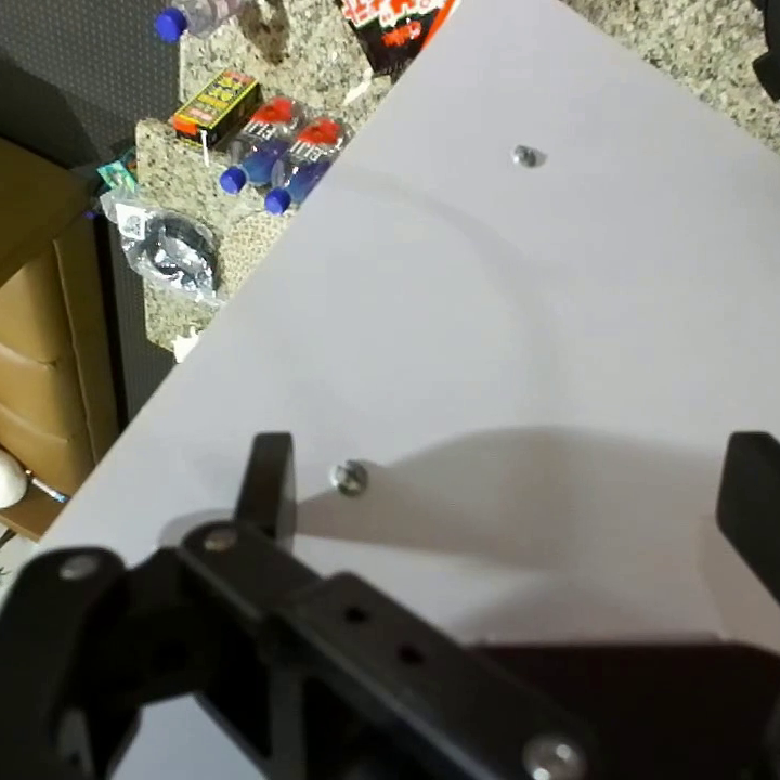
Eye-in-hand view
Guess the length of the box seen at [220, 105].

Around 0.131m.

